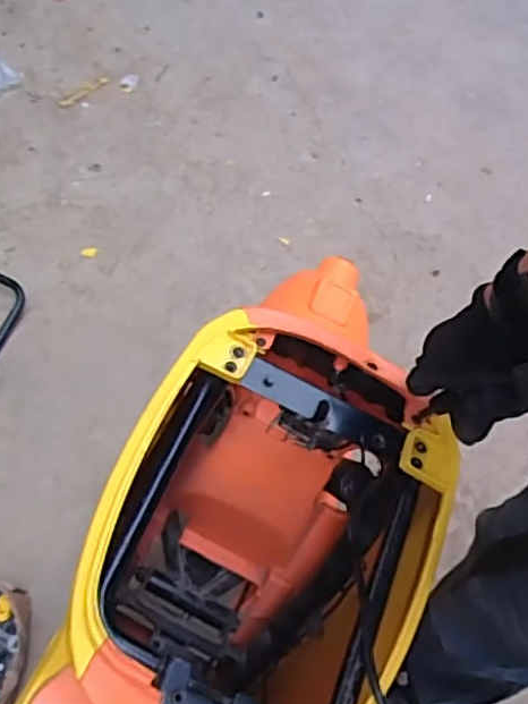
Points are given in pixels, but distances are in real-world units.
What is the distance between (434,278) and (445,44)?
0.740m

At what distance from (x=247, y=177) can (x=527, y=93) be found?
0.811 m

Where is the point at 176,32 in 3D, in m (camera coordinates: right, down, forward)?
(-0.239, -0.871, 1.776)

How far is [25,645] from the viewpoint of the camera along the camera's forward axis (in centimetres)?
98.7

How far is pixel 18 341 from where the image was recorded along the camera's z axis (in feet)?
4.114

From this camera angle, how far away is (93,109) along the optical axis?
1598mm

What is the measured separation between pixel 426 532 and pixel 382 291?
2.846 feet

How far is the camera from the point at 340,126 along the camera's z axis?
1619 millimetres

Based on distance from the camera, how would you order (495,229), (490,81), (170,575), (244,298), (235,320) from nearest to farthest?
(235,320) < (170,575) < (244,298) < (495,229) < (490,81)

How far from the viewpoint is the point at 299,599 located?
2.474 feet

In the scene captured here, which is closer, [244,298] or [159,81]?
[244,298]

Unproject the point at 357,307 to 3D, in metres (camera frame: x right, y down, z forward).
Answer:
(0.123, -0.059, 0.899)

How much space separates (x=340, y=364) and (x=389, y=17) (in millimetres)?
1523

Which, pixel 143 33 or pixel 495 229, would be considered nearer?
pixel 495 229

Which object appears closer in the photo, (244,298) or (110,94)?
(244,298)

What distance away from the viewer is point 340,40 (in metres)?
1.768

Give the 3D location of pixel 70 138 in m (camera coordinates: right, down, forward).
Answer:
(-0.460, -0.508, 1.551)

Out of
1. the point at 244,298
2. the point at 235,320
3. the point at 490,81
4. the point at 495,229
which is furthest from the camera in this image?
the point at 490,81

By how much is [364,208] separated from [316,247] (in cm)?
15.8

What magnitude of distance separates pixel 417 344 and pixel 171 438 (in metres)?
0.857

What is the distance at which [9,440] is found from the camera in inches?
46.52

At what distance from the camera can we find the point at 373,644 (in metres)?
0.554

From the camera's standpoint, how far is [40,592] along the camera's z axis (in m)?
1.070
